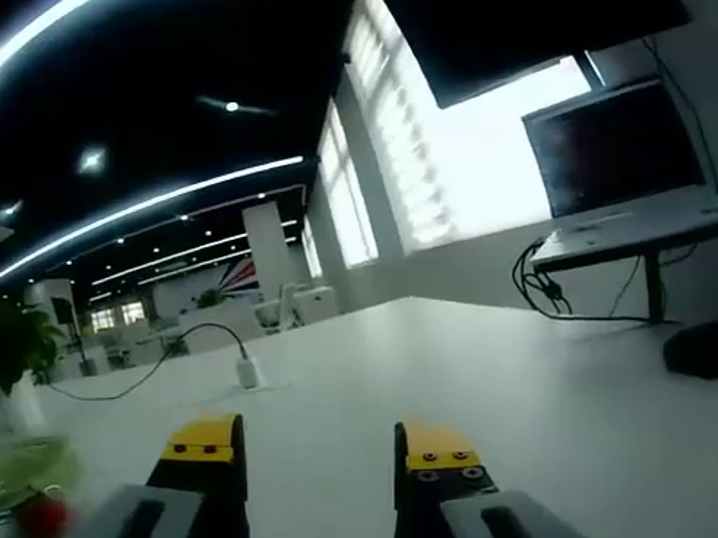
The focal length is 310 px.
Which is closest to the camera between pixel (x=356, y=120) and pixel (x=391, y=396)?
Pixel (x=391, y=396)
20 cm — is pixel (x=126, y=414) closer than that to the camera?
No
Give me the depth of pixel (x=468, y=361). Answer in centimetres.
38.3 cm
